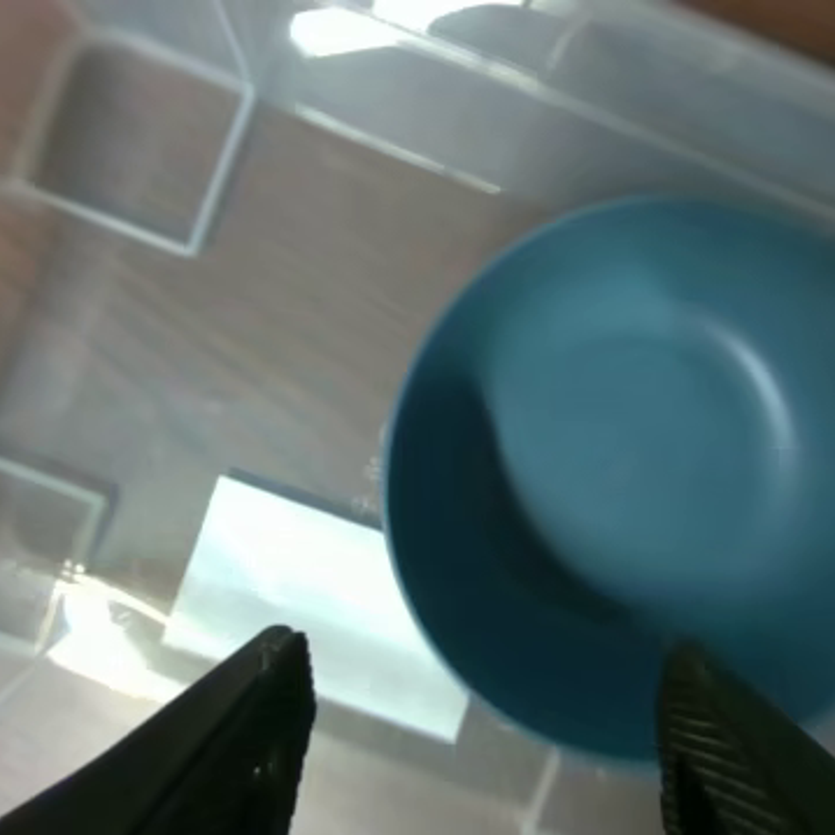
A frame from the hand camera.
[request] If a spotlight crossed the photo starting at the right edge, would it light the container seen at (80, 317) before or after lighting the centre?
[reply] after
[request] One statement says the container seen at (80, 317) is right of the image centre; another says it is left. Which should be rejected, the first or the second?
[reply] the first
